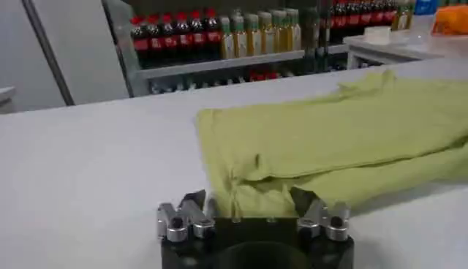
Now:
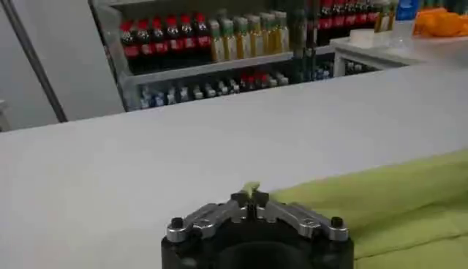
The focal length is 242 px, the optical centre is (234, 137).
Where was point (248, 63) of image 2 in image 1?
[257, 61]
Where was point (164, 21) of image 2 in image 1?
[175, 16]
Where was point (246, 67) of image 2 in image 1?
[255, 65]
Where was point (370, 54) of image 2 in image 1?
[386, 51]
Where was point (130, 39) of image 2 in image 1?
[140, 32]
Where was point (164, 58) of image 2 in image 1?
[174, 53]
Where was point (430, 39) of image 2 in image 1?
[451, 37]
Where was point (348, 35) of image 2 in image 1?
[362, 33]
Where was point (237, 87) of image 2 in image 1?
hidden
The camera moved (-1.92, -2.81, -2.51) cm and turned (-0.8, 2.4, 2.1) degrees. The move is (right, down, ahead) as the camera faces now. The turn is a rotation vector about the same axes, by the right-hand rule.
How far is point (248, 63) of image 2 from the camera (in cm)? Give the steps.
In image 1: (257, 61)
Lens distortion: small
With the camera's turn undone = (257, 61) rotated by (0.8, -2.4, -2.1) degrees = (244, 57)
Disparity in y = 57 - 63 = -6 px, too small to triangulate
Depth by eye ~ 130.8 cm
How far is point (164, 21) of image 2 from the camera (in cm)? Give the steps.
In image 1: (175, 16)
Lens distortion: small
With the camera's turn undone = (175, 16) rotated by (0.8, -2.4, -2.1) degrees = (159, 13)
Disparity in y = 13 - 21 = -8 px, too small to triangulate
Depth by eye ~ 123.2 cm
